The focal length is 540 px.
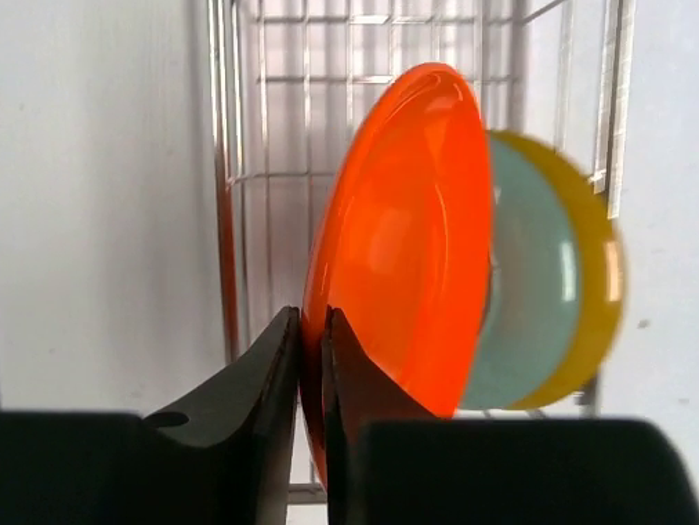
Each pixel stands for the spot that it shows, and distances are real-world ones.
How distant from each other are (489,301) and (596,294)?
46 millimetres

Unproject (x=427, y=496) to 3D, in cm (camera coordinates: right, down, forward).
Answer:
(0.4, 1.4, 3.1)

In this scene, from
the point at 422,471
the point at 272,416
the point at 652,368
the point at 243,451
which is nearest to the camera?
the point at 422,471

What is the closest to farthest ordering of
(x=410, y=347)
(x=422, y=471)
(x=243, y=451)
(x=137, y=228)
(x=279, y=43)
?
(x=422, y=471)
(x=243, y=451)
(x=410, y=347)
(x=279, y=43)
(x=137, y=228)

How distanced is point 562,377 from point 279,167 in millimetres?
218

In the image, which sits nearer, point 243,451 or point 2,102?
point 243,451

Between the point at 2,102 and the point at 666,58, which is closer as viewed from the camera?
the point at 2,102

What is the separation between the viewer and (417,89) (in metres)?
0.17

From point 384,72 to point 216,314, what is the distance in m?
0.20

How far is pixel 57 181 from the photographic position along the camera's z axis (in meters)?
0.36

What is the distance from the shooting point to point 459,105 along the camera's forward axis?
0.617 ft

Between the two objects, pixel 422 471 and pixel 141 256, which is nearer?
pixel 422 471

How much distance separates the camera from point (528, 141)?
260 mm

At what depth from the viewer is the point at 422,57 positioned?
35.5 cm

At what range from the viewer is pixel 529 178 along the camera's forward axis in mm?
246

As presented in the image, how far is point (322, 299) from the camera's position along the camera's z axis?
0.13 m

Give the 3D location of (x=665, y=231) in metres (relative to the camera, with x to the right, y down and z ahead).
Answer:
(0.230, -0.023, 0.397)

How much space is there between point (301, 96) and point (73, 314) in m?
0.22

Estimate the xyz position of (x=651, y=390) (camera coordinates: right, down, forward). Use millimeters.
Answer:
(233, 99, 421)

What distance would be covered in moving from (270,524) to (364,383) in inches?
1.03

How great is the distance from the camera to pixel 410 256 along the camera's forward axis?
0.616 feet

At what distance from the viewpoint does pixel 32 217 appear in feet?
1.20

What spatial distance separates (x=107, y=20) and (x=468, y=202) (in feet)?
0.94
